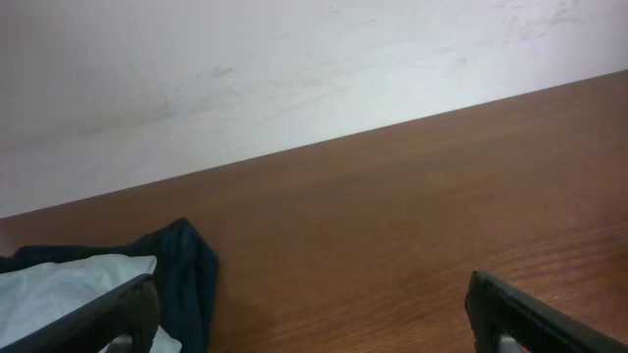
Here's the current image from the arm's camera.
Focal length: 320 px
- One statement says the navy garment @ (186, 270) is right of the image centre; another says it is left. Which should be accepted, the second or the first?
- the second
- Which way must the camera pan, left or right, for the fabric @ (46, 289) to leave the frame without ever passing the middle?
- right
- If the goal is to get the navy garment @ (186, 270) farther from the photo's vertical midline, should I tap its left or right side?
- right
